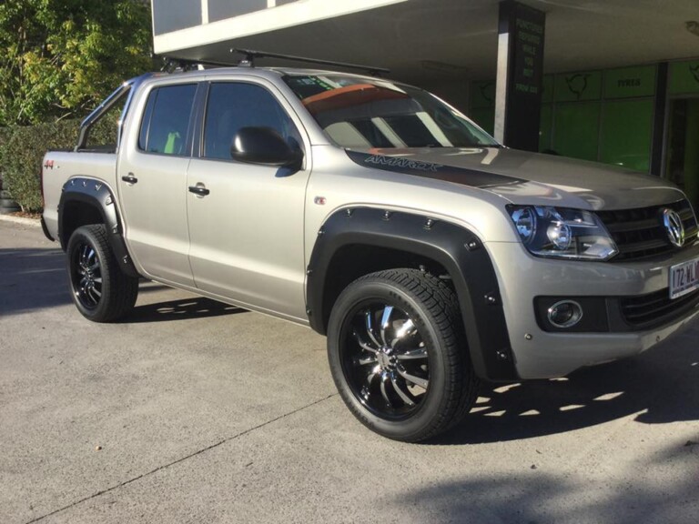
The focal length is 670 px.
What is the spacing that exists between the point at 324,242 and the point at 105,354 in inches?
87.6

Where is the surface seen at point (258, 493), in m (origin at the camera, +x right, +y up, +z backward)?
(-0.40, -1.01, -2.92)

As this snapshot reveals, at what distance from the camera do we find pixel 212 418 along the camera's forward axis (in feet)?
12.1

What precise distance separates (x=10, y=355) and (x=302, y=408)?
242cm

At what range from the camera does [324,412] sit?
3.76 metres

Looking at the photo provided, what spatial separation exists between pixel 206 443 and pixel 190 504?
0.56m

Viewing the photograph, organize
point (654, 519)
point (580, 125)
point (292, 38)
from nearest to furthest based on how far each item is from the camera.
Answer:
1. point (654, 519)
2. point (292, 38)
3. point (580, 125)

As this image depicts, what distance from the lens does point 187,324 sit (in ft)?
18.1

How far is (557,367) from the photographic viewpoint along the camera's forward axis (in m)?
2.96

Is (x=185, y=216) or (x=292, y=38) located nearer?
(x=185, y=216)

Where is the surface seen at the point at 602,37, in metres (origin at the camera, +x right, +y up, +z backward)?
(3.75, 3.33, -9.89)

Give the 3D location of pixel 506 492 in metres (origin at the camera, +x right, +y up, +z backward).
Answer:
(0.68, -1.00, -2.90)

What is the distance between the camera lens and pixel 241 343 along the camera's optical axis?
16.4 feet

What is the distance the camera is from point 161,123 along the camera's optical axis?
189 inches

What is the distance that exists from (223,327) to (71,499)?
2.55 meters

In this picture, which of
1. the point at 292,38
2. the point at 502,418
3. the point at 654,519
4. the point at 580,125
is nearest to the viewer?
the point at 654,519

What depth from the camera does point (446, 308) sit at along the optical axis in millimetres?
3064

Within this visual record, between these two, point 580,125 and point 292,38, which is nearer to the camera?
point 292,38

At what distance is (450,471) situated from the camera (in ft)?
10.1

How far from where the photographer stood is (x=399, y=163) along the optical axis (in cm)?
340

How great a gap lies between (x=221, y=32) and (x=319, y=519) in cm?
993

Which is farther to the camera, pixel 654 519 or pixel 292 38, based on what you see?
pixel 292 38

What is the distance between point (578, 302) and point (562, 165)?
115 centimetres
